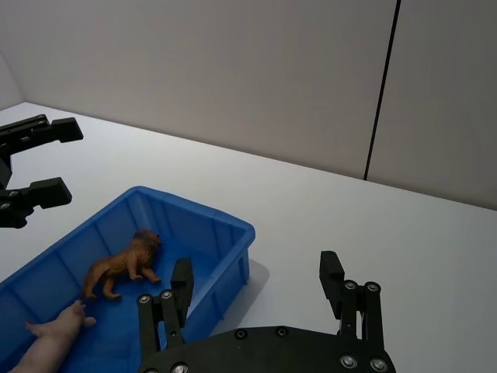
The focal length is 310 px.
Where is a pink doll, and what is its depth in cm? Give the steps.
Pixel: (50, 330)
Edges: (28, 324), (67, 354)
Apparent size = √((67 − 28)² + (354 − 324)²) = 49 px
Physical size ≈ 4.6 cm
Distance from the camera = focal length × physical size / apparent size = 310 × 4.6 / 49 = 29.1 cm
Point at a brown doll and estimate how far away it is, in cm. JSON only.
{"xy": [120, 265], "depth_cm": 33.4}
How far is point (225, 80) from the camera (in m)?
0.519
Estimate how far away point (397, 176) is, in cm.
45.2
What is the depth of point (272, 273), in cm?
35.3
